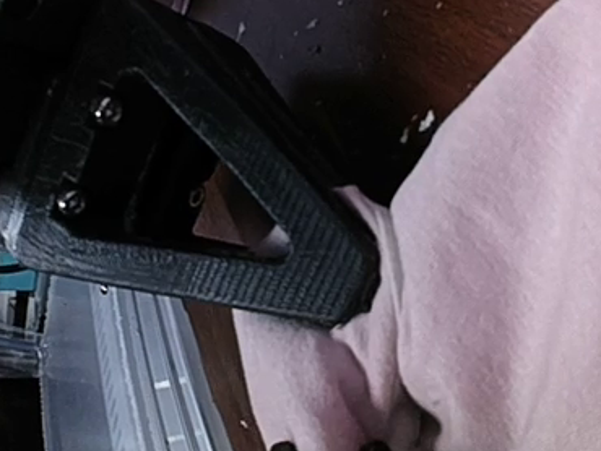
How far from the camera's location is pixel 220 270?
10.2cm

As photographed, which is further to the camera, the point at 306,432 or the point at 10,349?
the point at 10,349

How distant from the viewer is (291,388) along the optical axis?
0.312 ft

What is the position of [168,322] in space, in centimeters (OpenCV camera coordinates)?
(-5.9, 4.3, 23.9)

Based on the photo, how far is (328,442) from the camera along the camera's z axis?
0.290 ft

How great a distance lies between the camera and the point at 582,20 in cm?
6.8

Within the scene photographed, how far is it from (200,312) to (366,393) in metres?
0.129

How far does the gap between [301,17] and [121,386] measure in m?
0.226

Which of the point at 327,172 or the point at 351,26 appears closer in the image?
the point at 327,172

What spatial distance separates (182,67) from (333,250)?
4.5 cm

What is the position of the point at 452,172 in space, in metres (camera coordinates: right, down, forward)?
(0.024, -0.008, 0.085)

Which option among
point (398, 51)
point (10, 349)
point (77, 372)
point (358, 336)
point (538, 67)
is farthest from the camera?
point (10, 349)

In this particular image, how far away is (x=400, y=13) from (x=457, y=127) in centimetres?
5.0

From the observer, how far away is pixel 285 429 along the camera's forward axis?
0.094 metres

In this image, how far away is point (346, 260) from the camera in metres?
0.094

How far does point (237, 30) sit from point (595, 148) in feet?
0.579

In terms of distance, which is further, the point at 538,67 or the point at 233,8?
the point at 233,8

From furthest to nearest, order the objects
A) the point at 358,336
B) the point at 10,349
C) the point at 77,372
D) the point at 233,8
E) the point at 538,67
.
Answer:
1. the point at 10,349
2. the point at 77,372
3. the point at 233,8
4. the point at 358,336
5. the point at 538,67

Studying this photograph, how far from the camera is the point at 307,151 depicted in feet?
0.350

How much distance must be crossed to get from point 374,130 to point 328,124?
0.80 inches

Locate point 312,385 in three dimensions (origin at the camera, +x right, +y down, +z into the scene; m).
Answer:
(0.002, 0.028, 0.093)

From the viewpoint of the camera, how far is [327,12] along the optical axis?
15.3 cm

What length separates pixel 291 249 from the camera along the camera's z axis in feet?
0.320
